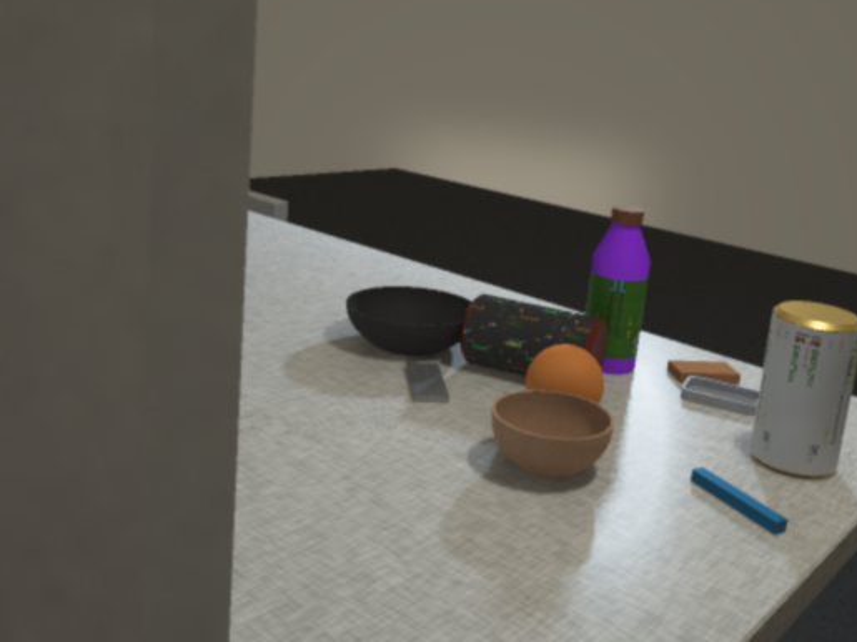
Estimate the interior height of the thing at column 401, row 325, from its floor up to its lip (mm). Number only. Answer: 37
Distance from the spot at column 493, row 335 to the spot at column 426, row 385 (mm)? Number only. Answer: 78
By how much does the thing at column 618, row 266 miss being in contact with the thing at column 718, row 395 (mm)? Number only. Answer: 55
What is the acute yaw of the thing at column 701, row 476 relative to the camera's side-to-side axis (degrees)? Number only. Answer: 62
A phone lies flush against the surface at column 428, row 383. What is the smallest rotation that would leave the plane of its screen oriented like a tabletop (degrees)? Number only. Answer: 0
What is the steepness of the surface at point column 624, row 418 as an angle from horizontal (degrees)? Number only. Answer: 0
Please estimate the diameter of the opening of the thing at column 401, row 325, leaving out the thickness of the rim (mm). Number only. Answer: 125
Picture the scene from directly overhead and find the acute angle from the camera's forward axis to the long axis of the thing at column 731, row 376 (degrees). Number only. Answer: 82
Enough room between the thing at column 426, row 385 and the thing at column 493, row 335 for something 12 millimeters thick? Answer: yes
